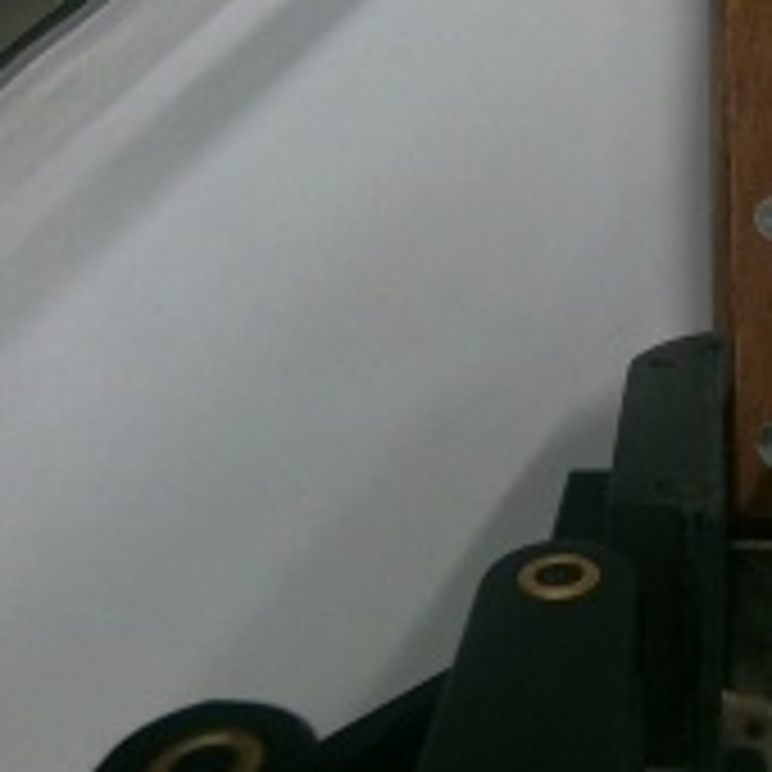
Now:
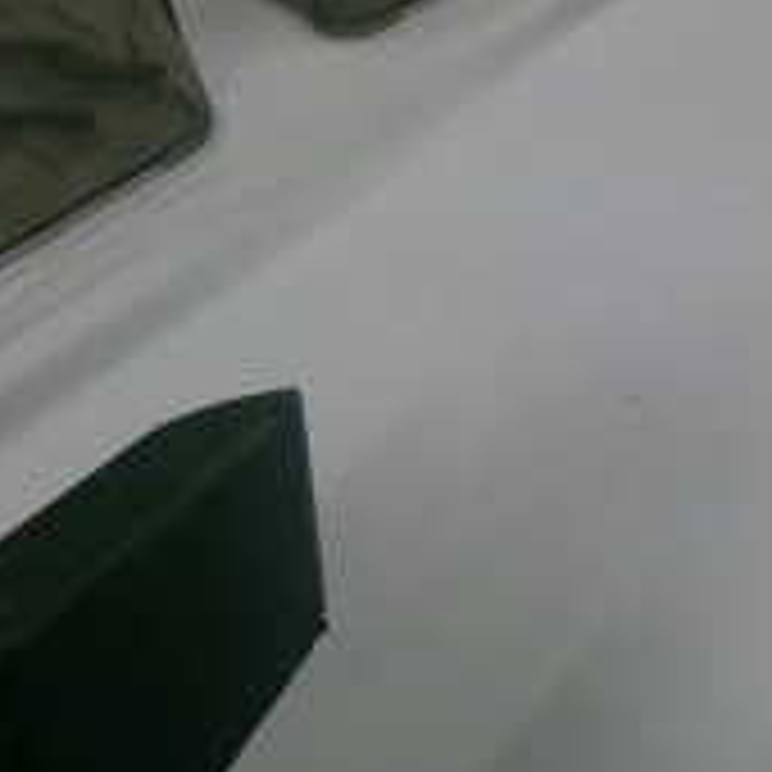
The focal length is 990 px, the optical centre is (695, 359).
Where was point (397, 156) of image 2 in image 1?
out of view
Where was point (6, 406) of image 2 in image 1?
out of view
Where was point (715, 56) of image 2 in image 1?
[395, 237]
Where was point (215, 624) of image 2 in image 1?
on the gripper
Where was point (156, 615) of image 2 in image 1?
on the gripper
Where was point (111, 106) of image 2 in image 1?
out of view
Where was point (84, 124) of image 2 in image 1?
out of view
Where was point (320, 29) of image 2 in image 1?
out of view
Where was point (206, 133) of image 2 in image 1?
out of view
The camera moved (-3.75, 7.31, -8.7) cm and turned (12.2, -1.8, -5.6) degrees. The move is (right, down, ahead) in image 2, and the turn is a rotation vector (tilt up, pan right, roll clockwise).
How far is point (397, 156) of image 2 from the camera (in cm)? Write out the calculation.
Match in image 1: out of view, so can't triangulate
Estimated depth ≈ 18.8 cm
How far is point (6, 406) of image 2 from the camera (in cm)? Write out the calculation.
Match in image 1: out of view, so can't triangulate
Estimated depth ≈ 15.0 cm
